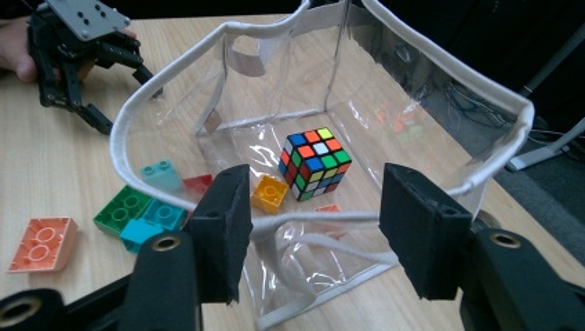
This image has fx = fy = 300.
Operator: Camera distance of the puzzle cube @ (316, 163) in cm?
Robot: I'd estimate 31.8 cm.
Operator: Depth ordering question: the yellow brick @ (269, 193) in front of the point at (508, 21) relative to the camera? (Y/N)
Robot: Y.
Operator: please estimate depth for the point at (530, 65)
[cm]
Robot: 170.9 cm from the camera.
